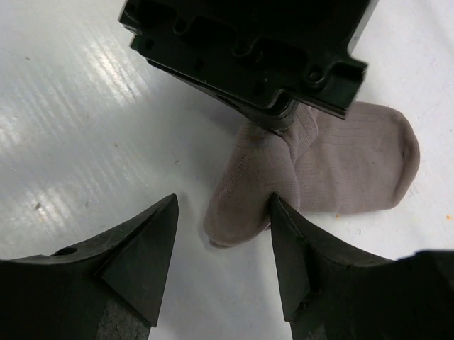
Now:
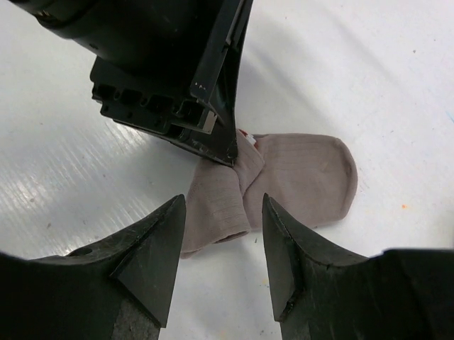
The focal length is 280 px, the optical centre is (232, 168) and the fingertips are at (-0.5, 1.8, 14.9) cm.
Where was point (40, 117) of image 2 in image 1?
[26, 47]
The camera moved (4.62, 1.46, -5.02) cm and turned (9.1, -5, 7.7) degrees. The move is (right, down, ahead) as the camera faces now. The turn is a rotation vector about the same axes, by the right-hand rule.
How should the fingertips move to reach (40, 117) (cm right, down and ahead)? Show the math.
Same point in image 1: (26, 47)
Lens distortion: small
Corrected for the turn = (26, 47) rotated by (-9.1, 5, -7.7) degrees = (60, 126)
Parallax in x = 60 - 40 = 20 px
Pixels from centre = 60 - 232 = -172 px
Depth = (focal length × move right - pixels from centre × move ahead) / parallax = (280 × 4.62 - (-172) × (-5.02)) / 20 = (1293.6 - 863.44) / 20 = 430.16 / 20 = 21.5 cm
Right of the camera ≈ -15.0 cm
Down from the camera ≈ -4.0 cm
From the fingertips = (right, down, depth) - fingertips = (-15.0, -4.0, 21.5) - (-0.5, 1.8, 14.9) = (-14.5, -5.8, 6.6) cm
Between the fingers? no
